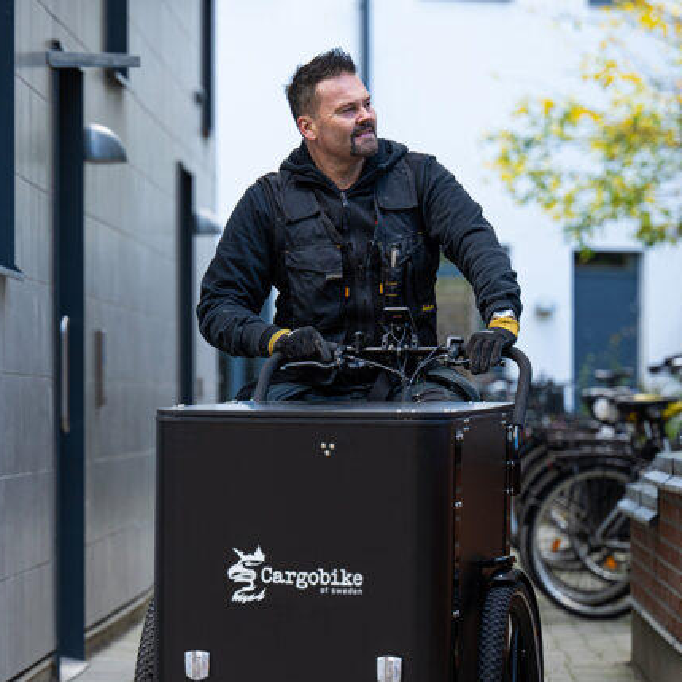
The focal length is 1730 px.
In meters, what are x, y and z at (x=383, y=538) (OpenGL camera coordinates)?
(0.09, -0.42, -3.64)

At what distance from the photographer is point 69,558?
7862 millimetres

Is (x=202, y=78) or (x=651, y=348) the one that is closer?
(x=202, y=78)

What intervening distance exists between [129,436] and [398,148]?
538 centimetres

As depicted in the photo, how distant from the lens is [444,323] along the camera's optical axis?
18043 mm

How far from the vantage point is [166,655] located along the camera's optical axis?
12.3 ft

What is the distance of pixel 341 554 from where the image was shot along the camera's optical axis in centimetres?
366

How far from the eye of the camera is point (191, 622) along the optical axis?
374cm

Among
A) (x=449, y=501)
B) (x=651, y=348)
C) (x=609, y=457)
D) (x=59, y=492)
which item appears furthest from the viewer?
(x=651, y=348)

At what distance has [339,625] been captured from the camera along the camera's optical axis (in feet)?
12.0

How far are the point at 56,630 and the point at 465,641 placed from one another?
3.88 meters

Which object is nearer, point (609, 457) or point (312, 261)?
point (312, 261)

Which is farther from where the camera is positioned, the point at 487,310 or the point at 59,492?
the point at 59,492

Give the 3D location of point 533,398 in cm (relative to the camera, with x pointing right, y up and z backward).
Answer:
(144, -43, -1295)

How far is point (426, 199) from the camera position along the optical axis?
4.46 m

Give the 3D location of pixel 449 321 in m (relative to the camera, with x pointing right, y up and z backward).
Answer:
(1.12, 0.20, -17.87)

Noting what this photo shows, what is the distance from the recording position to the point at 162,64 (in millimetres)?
11179

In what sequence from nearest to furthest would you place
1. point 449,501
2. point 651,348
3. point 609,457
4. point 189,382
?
1. point 449,501
2. point 609,457
3. point 189,382
4. point 651,348

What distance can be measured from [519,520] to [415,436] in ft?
19.3

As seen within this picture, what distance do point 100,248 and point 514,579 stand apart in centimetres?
482

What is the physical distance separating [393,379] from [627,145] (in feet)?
38.2

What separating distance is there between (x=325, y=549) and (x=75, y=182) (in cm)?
447

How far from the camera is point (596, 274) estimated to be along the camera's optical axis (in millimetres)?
21512
